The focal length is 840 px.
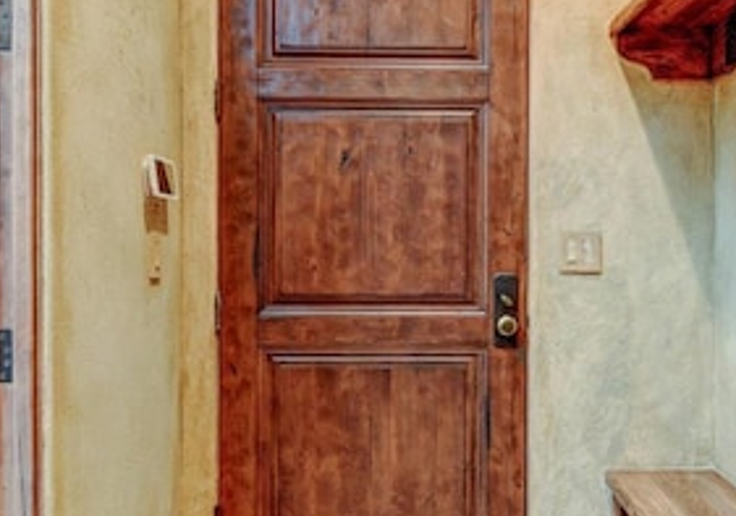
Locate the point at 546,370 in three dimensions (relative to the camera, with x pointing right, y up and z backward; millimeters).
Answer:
(552, -346, -2517)

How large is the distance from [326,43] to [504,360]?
1.11 meters

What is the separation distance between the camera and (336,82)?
2577 millimetres

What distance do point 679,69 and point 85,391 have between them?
186cm

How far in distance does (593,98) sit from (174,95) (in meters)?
1.25

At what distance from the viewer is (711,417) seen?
2458 millimetres

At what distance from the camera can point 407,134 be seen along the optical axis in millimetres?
2559

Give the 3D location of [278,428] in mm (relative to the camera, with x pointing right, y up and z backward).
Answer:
(-263, -524, -2599)

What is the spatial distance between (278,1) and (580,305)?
130cm

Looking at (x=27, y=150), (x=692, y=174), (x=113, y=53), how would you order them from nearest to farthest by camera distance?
(x=27, y=150) → (x=113, y=53) → (x=692, y=174)

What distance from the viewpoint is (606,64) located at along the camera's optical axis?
2514mm

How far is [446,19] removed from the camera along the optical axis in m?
2.56

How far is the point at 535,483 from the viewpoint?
2.52m

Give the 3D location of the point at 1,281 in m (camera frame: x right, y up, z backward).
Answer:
(-0.70, -0.05, -1.70)

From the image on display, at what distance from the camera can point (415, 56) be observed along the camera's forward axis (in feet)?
8.42

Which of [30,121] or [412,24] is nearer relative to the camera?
[30,121]

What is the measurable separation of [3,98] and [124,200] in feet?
1.56

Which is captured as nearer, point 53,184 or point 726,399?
point 53,184

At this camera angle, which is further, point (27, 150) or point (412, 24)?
point (412, 24)

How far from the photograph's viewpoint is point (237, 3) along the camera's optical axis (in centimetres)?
262

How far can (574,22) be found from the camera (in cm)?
253

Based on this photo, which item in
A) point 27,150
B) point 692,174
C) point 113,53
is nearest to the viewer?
point 27,150

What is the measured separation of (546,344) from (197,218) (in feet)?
3.70
